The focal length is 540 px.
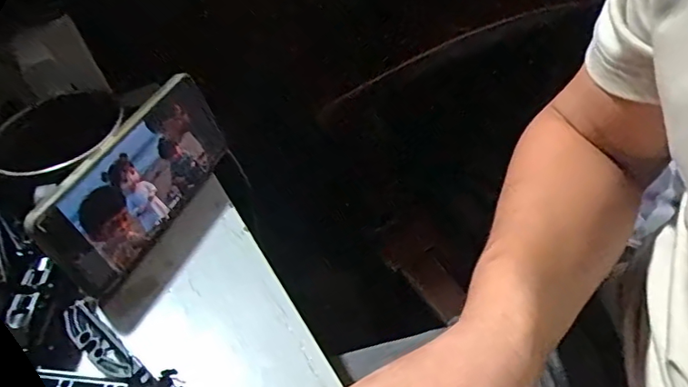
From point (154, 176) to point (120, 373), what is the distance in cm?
14.2

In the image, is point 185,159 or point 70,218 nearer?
point 70,218

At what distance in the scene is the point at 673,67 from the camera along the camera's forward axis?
0.242 metres

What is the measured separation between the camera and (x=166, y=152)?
398mm

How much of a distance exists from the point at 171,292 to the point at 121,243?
49mm

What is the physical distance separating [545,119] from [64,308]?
1.155ft

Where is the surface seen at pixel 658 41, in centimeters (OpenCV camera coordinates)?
(14.4, -7.0, 24.7)

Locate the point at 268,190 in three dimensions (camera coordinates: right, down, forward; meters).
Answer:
(-0.080, -0.003, 0.573)

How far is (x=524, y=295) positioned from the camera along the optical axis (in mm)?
251

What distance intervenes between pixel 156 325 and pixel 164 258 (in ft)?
0.168

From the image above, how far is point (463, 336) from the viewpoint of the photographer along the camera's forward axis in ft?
0.760

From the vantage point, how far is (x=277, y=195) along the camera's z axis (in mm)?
585

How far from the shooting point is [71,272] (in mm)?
342

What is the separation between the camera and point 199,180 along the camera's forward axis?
0.424 metres

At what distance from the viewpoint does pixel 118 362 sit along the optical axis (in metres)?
0.313

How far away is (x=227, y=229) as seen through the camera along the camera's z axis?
396mm

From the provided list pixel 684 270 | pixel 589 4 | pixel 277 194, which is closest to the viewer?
pixel 684 270

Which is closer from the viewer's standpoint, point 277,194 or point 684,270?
point 684,270

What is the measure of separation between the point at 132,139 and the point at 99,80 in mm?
208

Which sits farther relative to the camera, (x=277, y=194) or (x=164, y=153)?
(x=277, y=194)

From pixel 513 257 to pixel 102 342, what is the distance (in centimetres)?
24.2

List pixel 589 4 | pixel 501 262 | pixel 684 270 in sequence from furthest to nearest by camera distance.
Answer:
pixel 589 4 → pixel 684 270 → pixel 501 262

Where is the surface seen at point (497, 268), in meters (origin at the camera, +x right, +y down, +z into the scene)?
(0.078, 0.038, 0.274)
